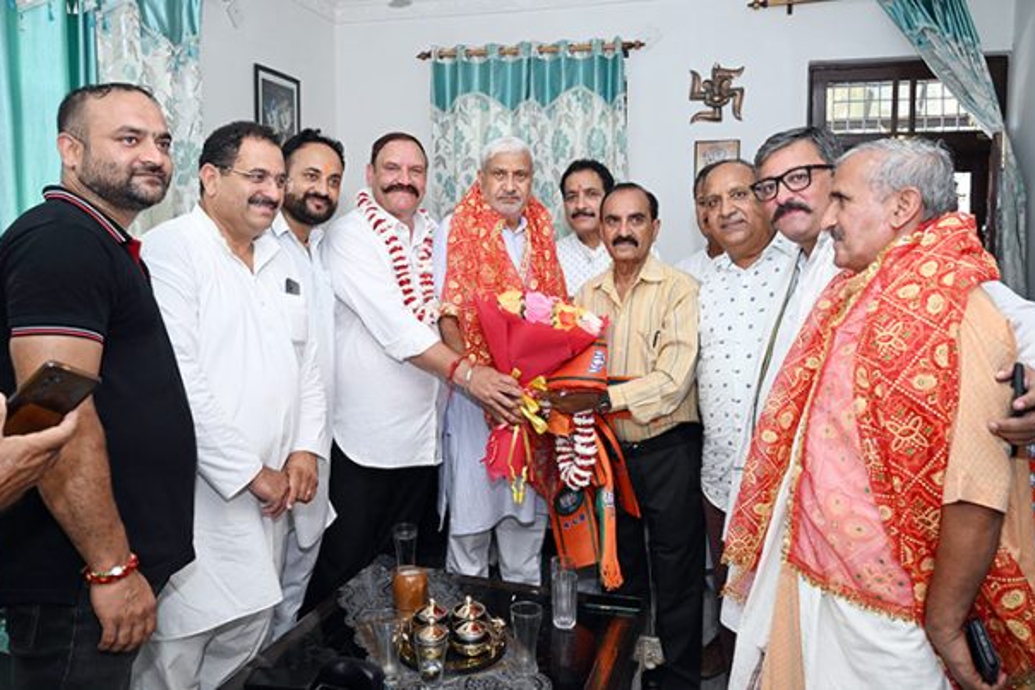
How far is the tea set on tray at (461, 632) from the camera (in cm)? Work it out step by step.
Edge pixels: (396, 635), (505, 635)
Real span ≈ 25.4 cm
Span in pixels = 505 - 396 = 109 px
Focal length ≈ 770 px
Distance from the camera = focal length · real span / span in pixels = 770 · 25.4 / 109 = 179.4 cm
